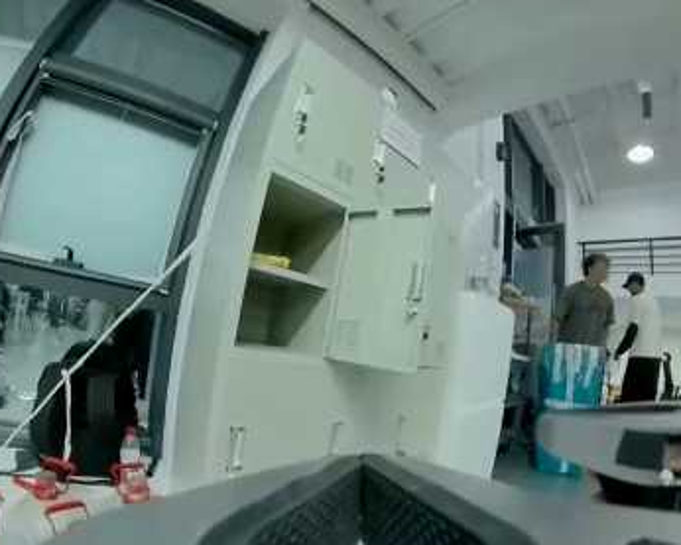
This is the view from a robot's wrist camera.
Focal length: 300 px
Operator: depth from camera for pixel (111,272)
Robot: 1050 mm
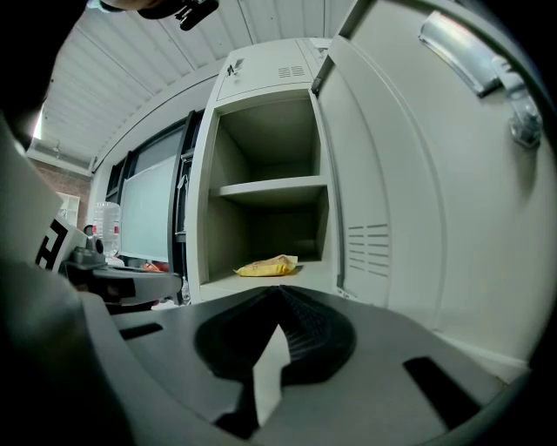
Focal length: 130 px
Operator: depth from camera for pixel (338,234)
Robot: 188 mm
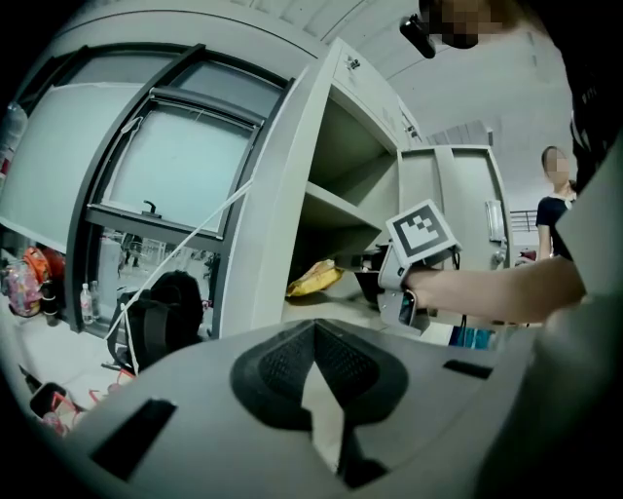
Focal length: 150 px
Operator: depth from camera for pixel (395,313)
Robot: 167 mm
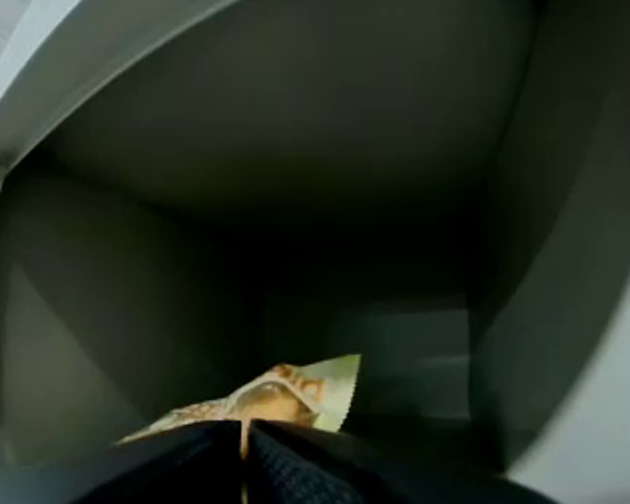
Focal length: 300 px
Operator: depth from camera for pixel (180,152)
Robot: 176 mm
